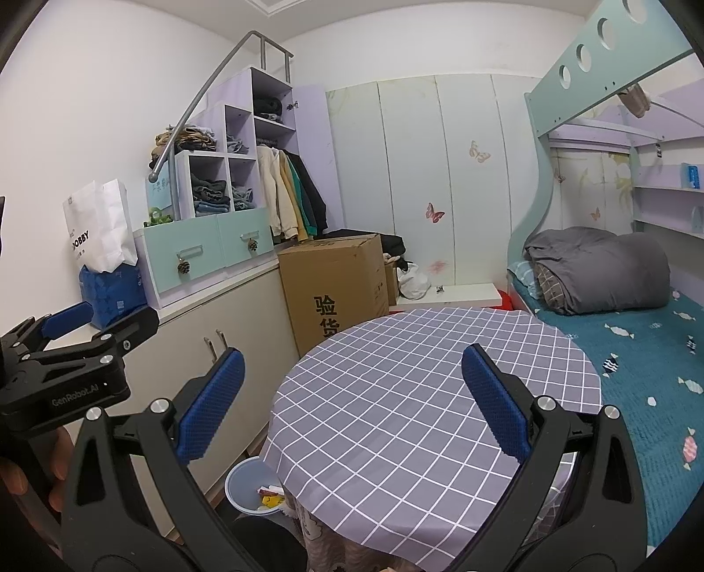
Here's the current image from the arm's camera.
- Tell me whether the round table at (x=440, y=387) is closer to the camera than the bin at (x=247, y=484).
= yes
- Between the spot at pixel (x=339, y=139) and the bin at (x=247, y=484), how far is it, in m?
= 2.00
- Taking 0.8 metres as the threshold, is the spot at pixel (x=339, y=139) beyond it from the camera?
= yes
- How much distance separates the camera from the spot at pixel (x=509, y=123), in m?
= 1.37
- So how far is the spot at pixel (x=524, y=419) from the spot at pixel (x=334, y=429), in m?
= 0.33
